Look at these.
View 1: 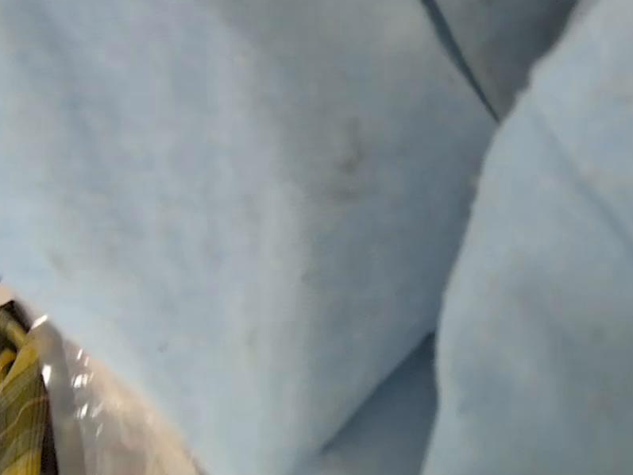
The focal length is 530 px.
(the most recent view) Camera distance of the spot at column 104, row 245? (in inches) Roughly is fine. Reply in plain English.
The spot at column 104, row 245 has a depth from the camera of 3 inches.

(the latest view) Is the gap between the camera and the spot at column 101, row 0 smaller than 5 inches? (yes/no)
yes

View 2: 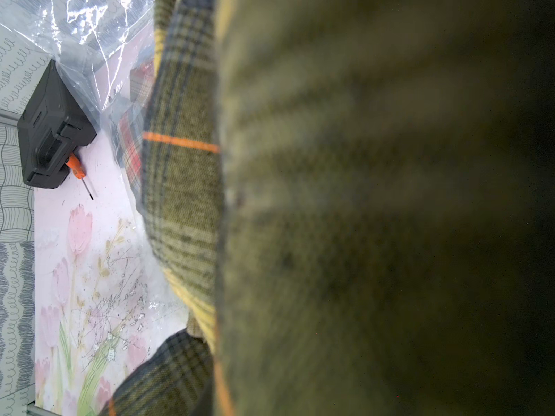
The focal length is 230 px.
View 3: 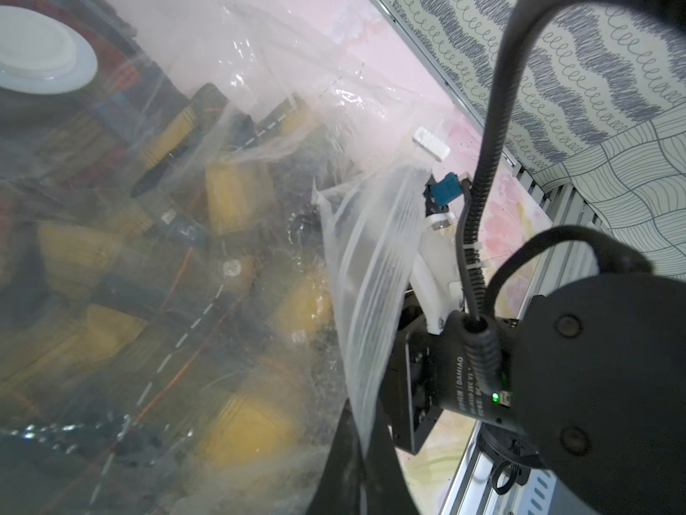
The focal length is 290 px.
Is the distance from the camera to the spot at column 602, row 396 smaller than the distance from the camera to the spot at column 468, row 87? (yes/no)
yes

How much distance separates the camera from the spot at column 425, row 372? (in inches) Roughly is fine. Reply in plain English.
From the viewpoint of this photo, the spot at column 425, row 372 is 6 inches away.

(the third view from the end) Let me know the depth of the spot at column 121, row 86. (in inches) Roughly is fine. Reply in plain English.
Seen from the camera, the spot at column 121, row 86 lies at a depth of 3 inches.

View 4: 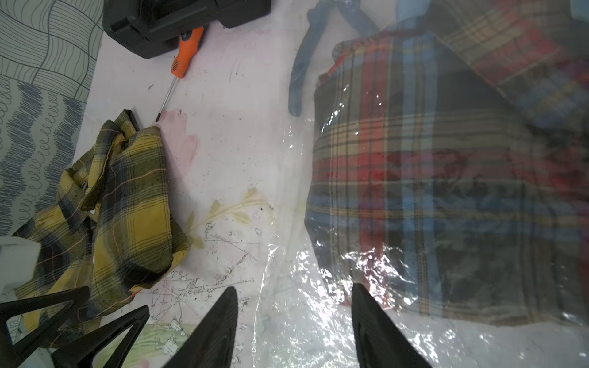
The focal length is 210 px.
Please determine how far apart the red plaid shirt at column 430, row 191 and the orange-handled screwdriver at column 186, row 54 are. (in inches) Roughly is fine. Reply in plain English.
The actual distance between the red plaid shirt at column 430, row 191 and the orange-handled screwdriver at column 186, row 54 is close to 13 inches.

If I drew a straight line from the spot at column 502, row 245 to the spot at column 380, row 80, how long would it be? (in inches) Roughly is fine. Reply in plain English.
The distance from the spot at column 502, row 245 to the spot at column 380, row 80 is 5 inches.

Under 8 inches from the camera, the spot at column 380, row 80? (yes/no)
yes

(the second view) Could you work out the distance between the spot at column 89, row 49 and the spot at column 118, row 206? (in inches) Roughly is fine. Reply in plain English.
Straight-line distance, the spot at column 89, row 49 to the spot at column 118, row 206: 14 inches.

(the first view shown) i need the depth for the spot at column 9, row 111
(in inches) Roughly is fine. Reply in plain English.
The distance from the camera to the spot at column 9, row 111 is 3 inches.

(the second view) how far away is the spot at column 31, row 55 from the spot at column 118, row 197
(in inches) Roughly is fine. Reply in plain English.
Measured in 3D, the distance from the spot at column 118, row 197 to the spot at column 31, row 55 is 15 inches.

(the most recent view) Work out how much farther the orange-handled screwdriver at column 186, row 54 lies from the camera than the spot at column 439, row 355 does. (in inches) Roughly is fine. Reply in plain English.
The additional distance from the camera to the orange-handled screwdriver at column 186, row 54, beyond the spot at column 439, row 355, is 4 inches.

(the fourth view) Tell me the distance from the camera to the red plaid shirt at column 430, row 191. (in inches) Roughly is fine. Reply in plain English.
The distance between the lens and the red plaid shirt at column 430, row 191 is 5 inches.

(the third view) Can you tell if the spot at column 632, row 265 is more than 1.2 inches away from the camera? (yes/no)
yes

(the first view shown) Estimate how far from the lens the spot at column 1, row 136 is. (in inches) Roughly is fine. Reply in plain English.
Measured from the camera, the spot at column 1, row 136 is 3 inches away.

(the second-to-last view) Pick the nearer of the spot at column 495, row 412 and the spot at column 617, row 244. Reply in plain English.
Comparing how far the spot at column 495, row 412 and the spot at column 617, row 244 are from the camera, the nearer is the spot at column 617, row 244.

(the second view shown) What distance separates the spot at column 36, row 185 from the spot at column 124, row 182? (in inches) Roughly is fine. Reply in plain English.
Measured point to point, the spot at column 36, row 185 and the spot at column 124, row 182 are 11 inches apart.

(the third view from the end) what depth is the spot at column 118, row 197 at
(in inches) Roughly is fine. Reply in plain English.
The spot at column 118, row 197 appears at a camera distance of 18 inches.

